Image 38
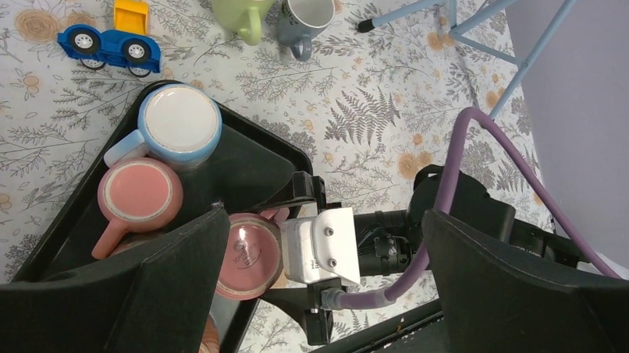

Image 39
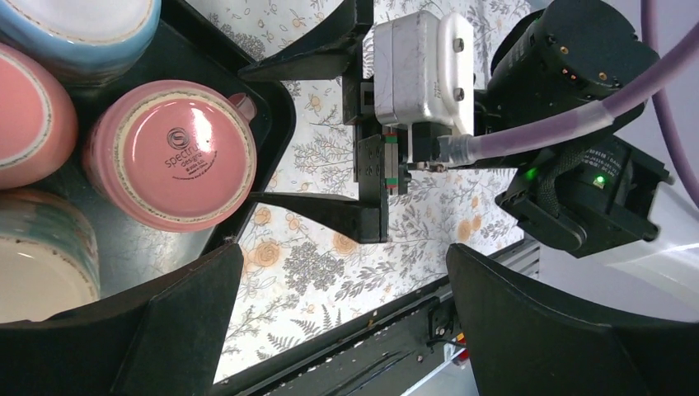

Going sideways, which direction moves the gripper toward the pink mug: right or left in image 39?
left

